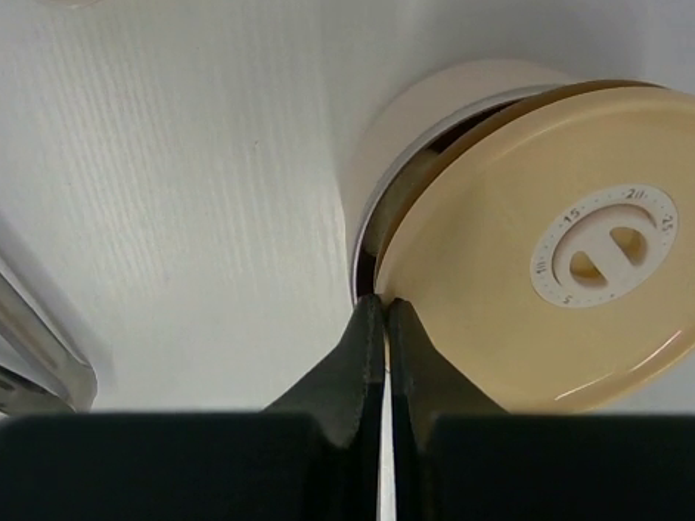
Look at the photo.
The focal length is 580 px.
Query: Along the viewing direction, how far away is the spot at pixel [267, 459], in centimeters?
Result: about 3 centimeters
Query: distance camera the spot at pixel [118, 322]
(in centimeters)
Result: about 25 centimeters
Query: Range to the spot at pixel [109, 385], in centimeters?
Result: about 27 centimeters
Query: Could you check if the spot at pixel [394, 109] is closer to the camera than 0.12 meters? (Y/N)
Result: N
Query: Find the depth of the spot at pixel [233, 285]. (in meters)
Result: about 0.24 meters
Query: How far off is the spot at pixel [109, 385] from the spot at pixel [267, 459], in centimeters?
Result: about 26 centimeters
